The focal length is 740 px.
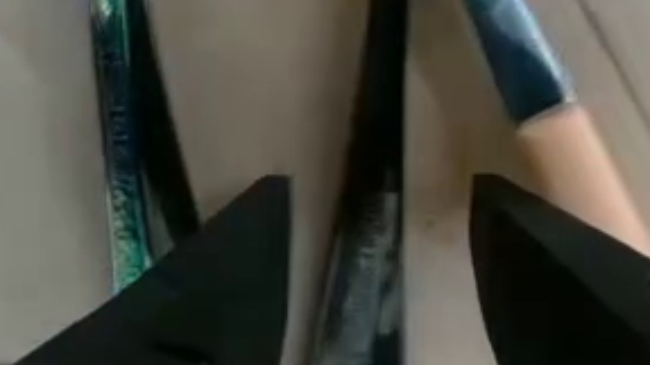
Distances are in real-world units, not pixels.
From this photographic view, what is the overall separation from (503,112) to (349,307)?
37 mm

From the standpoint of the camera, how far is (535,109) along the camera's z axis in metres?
0.108

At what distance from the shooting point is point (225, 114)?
10.5 centimetres

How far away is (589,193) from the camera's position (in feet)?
0.366

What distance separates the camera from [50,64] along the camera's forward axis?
0.100 m

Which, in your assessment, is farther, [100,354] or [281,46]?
[281,46]

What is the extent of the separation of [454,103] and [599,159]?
24mm

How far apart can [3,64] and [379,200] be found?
0.056 metres

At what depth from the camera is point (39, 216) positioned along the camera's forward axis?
108 mm

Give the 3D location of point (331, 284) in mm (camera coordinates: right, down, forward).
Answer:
(1, 15, 114)

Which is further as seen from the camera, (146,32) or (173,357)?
(146,32)

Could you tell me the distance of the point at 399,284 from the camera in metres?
0.116

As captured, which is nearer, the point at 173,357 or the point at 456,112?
the point at 173,357

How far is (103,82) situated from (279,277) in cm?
3.5

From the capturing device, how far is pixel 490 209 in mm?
97

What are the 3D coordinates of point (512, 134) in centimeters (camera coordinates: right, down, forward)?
(2.8, -0.7, 11.1)

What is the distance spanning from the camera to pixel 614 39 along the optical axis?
0.354 feet

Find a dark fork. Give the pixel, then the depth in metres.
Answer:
(383, 26), 0.101 metres
